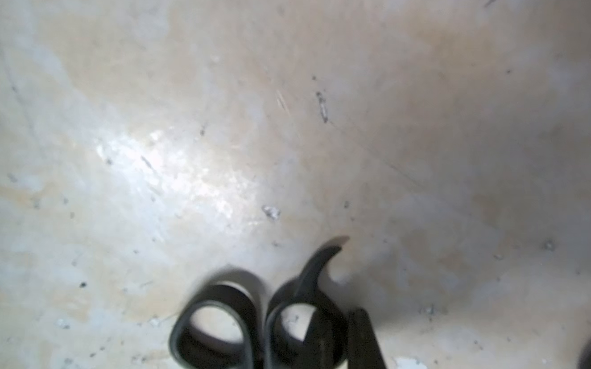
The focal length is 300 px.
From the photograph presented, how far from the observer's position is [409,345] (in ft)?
0.32

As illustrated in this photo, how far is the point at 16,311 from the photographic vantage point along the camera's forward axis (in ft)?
0.33

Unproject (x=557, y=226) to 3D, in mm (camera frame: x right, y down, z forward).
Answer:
(73, 11, 77)

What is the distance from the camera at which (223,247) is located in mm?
87

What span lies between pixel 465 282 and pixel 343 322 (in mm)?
39

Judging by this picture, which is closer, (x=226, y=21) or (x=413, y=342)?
(x=226, y=21)

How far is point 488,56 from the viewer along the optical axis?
6.0cm

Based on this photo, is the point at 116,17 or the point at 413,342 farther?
the point at 413,342

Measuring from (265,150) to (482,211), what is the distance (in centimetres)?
6.0

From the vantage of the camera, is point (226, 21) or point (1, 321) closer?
point (226, 21)

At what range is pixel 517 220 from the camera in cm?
7.7

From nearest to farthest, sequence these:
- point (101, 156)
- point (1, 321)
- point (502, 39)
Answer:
point (502, 39) < point (101, 156) < point (1, 321)

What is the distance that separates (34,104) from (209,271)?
0.06m

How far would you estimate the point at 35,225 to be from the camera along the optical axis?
3.47 inches

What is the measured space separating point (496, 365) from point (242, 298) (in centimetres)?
8.9

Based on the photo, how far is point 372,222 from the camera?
0.266 feet

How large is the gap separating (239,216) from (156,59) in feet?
0.13

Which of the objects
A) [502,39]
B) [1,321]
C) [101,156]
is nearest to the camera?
[502,39]

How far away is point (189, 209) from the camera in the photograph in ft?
0.27

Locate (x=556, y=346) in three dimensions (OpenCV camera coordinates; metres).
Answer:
(0.087, 0.050, 0.094)

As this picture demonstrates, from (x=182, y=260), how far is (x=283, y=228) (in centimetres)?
3.0

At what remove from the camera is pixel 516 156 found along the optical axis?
0.07 metres

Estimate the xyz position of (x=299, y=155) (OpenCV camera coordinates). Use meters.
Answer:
(0.001, -0.007, 0.074)
